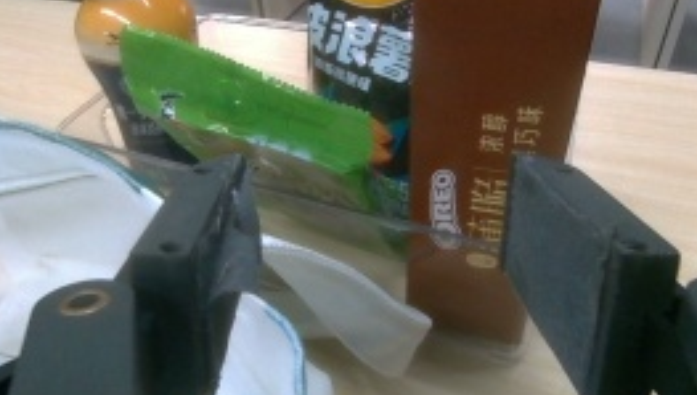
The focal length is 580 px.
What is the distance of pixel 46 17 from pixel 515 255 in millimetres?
653

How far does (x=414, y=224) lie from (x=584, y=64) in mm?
90

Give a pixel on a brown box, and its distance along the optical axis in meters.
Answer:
(515, 78), 0.179 meters

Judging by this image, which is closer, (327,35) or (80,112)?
(327,35)

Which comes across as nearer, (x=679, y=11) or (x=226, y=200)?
(x=226, y=200)

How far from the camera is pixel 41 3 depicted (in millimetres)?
628

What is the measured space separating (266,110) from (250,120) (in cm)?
1.0

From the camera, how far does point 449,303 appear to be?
26.2cm

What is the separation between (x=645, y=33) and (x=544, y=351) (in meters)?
1.697

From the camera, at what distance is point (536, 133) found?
0.192 meters

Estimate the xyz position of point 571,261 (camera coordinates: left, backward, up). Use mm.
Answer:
(-30, -80, -8)

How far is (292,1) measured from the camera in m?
1.798

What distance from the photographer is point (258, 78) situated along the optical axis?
0.201 metres

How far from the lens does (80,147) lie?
0.538ft

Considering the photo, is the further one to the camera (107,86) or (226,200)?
(107,86)

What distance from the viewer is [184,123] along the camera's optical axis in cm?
23.0

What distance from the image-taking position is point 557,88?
0.178m

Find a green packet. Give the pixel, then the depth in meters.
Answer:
(247, 110), 0.213 meters

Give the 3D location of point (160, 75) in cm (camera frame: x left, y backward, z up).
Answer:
(7.6, -22.7, 4.9)
